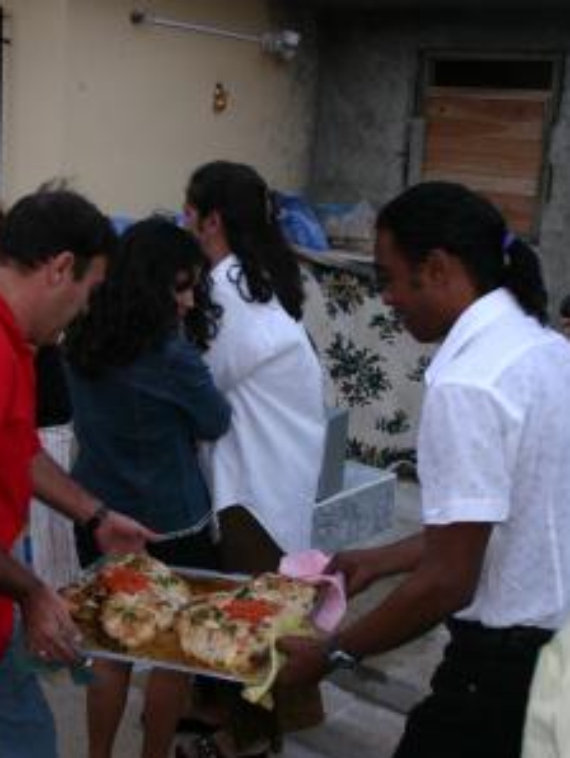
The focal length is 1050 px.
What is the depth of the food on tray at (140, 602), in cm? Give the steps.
Edge pixels: (95, 594), (190, 594)
Actual size ≈ 23.1 cm
Size in the image = 190 - 95 = 95 px
Depth = focal length × actual size / size in the image = 1050 × 23.1 / 95 = 255.3 cm
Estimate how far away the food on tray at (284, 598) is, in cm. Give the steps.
Edge pixels: (243, 585), (316, 603)
Actual size ≈ 17.5 cm
Size in the image = √((316 - 243)² + (603 - 585)²) = 75 px
Depth = focal length × actual size / size in the image = 1050 × 17.5 / 75 = 245.0 cm
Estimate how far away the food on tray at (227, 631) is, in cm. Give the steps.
Edge pixels: (176, 627), (274, 627)
Actual size ≈ 21.9 cm
Size in the image = 274 - 176 = 98 px
Depth = focal length × actual size / size in the image = 1050 × 21.9 / 98 = 234.6 cm
